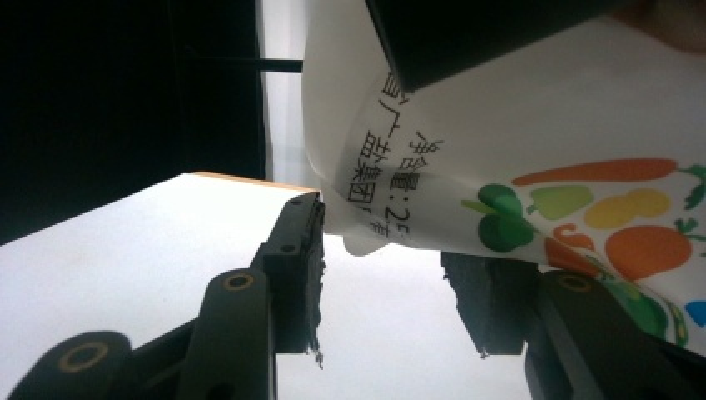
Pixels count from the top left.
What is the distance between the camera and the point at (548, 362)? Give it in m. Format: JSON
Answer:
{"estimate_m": 0.07}
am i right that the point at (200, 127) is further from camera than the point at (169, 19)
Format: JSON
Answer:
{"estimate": true}
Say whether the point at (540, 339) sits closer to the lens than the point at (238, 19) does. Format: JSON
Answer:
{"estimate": true}
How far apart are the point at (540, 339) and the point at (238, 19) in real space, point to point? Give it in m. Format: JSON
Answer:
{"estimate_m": 1.55}
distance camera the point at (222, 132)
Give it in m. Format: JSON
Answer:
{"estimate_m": 1.48}
